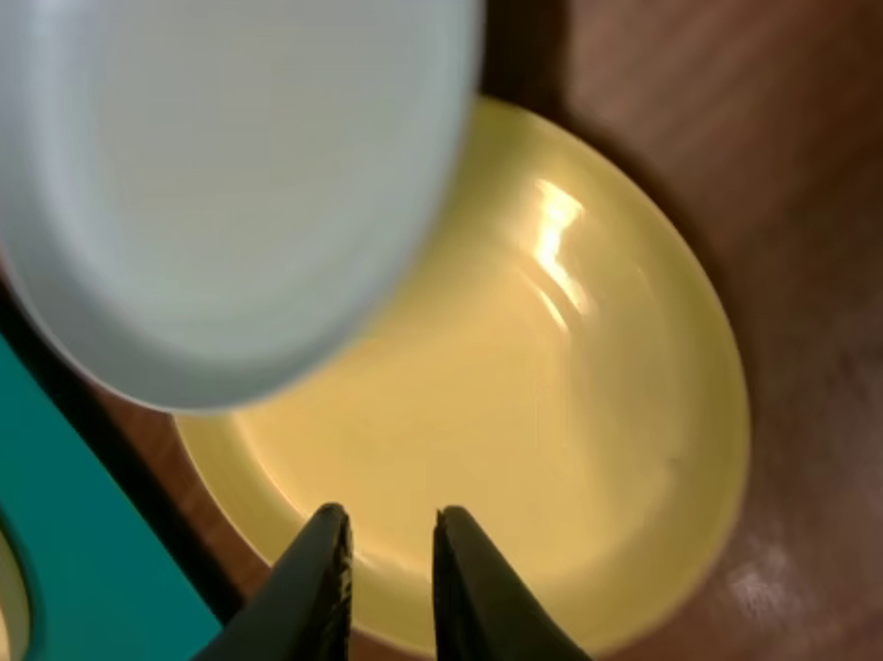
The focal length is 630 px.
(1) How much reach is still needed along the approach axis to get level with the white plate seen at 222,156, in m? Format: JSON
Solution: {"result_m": 0.13}
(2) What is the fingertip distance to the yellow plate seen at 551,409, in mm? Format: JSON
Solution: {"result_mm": 103}
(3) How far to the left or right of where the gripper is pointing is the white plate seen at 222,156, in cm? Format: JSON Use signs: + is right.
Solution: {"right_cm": -5}
